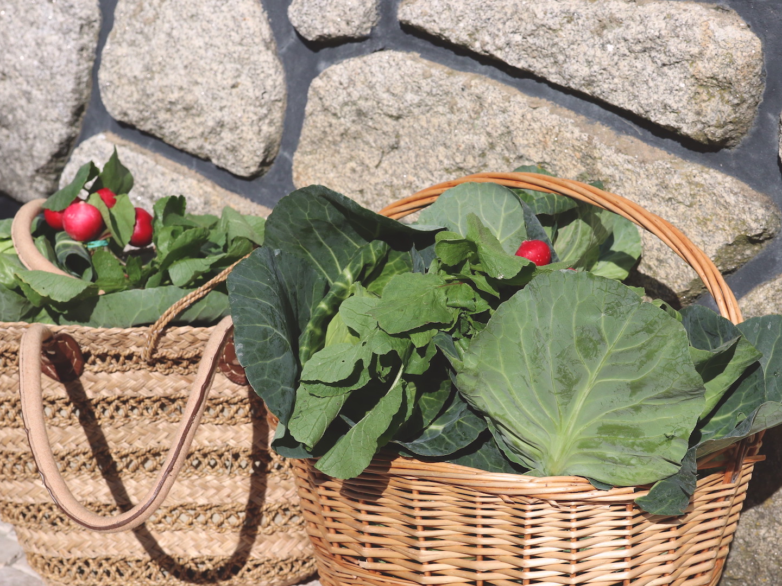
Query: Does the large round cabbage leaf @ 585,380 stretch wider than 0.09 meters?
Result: Yes
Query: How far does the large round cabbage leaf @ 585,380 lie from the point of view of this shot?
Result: 0.830 meters
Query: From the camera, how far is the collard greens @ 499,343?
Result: 0.842 meters
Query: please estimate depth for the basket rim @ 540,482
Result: 0.812 meters
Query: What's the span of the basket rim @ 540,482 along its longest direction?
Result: 0.404 meters
